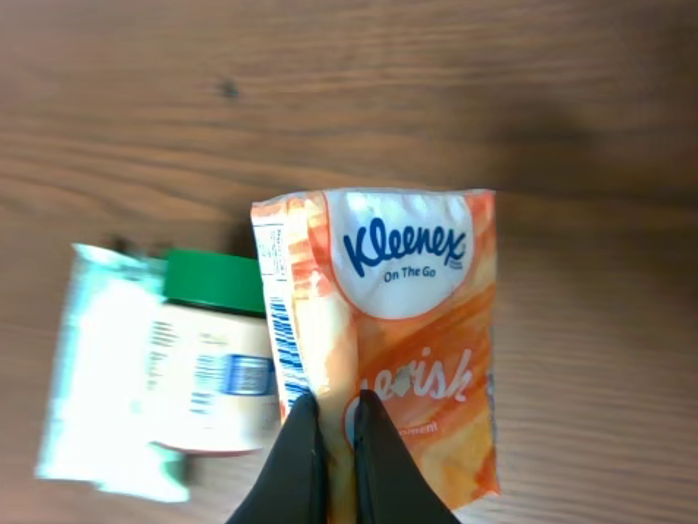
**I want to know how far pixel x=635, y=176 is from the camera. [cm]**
~22.3 centimetres

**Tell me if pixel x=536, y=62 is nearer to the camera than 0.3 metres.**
yep

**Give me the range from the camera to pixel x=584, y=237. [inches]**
~8.9 inches

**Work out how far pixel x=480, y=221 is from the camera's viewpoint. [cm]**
~10.7 centimetres

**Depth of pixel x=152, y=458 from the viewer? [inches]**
~9.7 inches

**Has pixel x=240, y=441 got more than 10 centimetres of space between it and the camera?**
yep

